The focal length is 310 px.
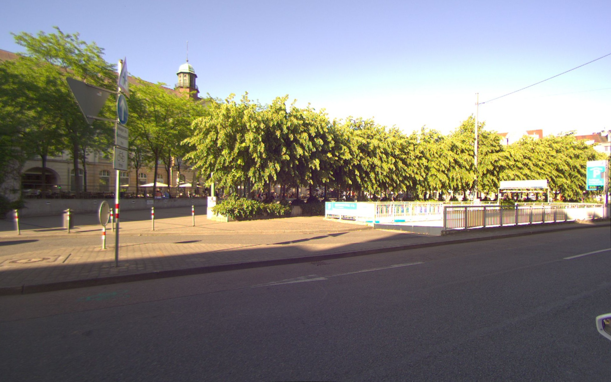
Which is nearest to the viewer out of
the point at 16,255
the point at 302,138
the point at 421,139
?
the point at 16,255

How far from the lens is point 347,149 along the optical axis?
76.1ft

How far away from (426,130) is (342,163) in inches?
407

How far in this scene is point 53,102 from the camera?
71.7ft

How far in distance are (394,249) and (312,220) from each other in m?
7.65

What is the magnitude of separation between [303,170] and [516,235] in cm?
1228

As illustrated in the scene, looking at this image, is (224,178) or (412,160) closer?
(224,178)

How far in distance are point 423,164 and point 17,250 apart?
2732 centimetres

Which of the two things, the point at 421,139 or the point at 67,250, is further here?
the point at 421,139

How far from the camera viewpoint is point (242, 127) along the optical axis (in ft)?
57.8

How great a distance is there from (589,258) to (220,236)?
10563 mm

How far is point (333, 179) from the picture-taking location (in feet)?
82.3

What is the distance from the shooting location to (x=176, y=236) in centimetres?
1116

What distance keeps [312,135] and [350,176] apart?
5169mm

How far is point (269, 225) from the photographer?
46.4 ft

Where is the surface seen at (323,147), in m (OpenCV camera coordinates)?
(1.12, -3.19, 22.57)

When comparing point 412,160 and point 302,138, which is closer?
point 302,138

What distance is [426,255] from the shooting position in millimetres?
8100

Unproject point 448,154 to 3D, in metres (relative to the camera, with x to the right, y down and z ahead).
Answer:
(12.65, -3.36, 28.20)

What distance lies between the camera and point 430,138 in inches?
1155

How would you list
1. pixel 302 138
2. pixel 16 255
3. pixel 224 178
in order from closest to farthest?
1. pixel 16 255
2. pixel 224 178
3. pixel 302 138

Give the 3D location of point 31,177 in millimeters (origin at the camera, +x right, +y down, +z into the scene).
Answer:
(-49953, -2783, 56531)

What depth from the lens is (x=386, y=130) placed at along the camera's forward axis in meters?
28.6
